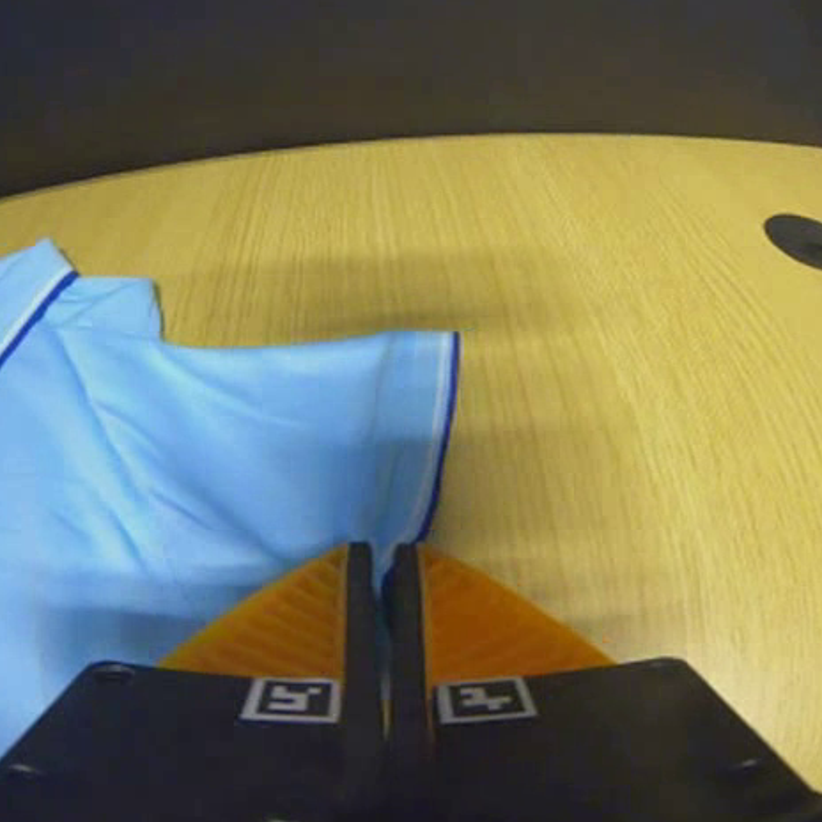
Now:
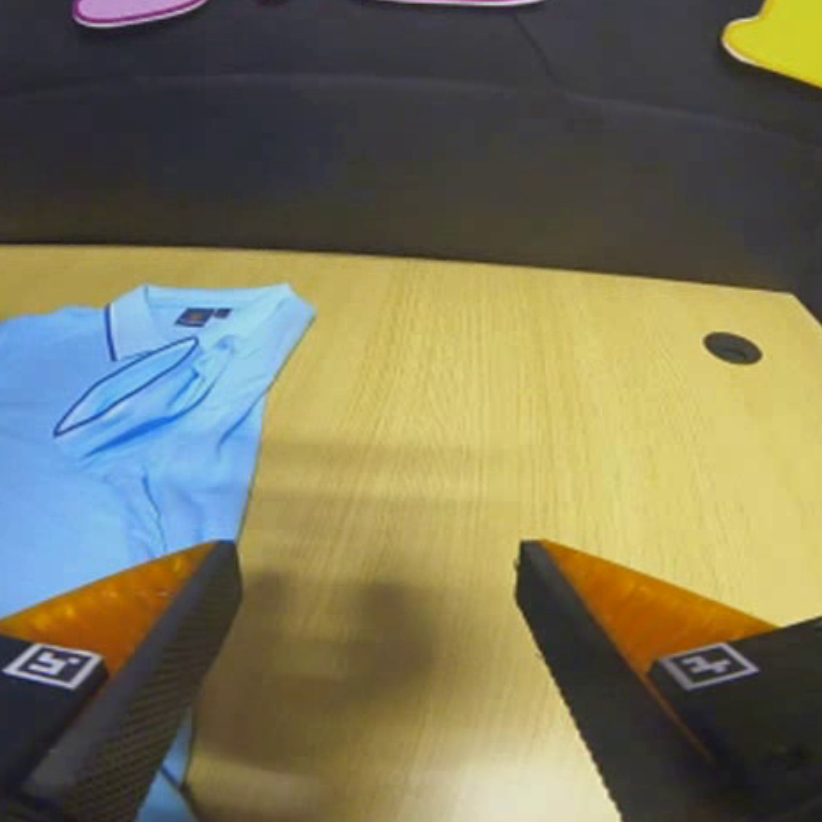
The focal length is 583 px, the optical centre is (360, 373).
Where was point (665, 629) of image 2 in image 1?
on the gripper
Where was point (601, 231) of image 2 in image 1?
[559, 65]
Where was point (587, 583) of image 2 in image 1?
on the gripper
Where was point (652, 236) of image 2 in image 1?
[640, 69]
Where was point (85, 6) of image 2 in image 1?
out of view
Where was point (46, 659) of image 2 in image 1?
on the gripper
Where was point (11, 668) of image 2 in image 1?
on the gripper
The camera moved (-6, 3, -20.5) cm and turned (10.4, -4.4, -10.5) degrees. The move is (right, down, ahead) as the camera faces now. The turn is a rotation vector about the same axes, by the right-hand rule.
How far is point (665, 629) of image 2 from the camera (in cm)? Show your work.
Match in image 1: it moves with the camera, so can't triangulate
Estimated depth ≈ 9.2 cm
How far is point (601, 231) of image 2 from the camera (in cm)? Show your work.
Match in image 1: (559, 65)
Lens distortion: too large to triangulate
Estimated depth ≈ 50.0 cm
